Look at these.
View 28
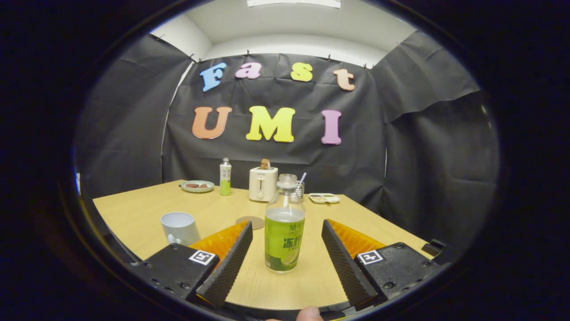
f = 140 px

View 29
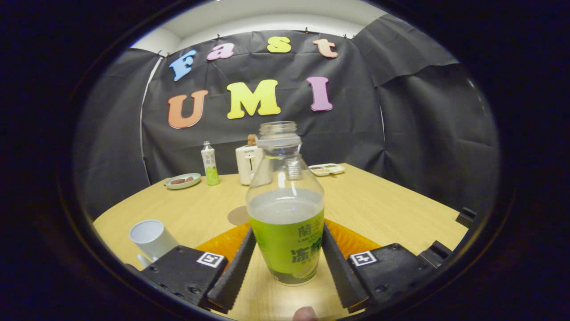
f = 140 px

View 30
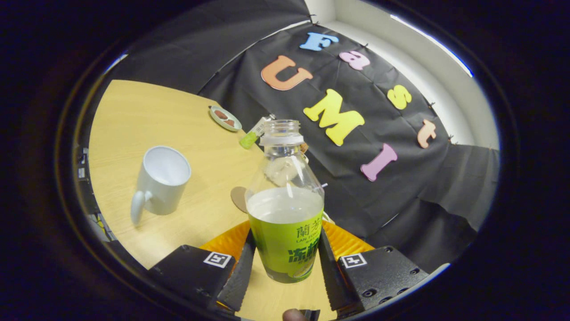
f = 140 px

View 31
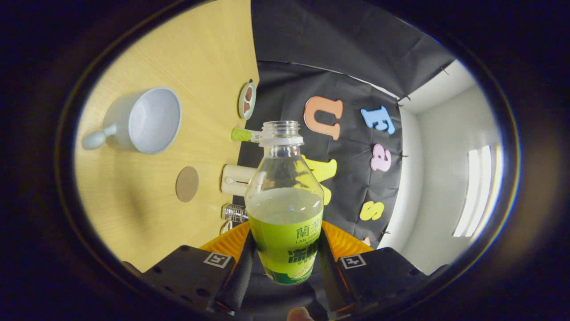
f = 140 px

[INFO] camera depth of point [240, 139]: 60 cm
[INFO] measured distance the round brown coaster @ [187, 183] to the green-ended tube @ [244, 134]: 34 cm
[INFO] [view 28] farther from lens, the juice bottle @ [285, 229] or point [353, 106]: Point [353, 106]
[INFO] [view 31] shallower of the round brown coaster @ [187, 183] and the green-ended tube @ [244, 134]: The round brown coaster
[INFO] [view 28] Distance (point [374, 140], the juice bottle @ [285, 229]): 103 cm
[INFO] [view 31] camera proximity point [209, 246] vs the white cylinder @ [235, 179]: Point [209, 246]
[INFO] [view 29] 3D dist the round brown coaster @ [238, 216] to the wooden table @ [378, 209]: 34 cm
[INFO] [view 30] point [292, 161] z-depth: 10 cm
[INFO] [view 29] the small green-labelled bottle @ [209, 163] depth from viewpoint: 55 cm
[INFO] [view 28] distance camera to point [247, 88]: 95 cm
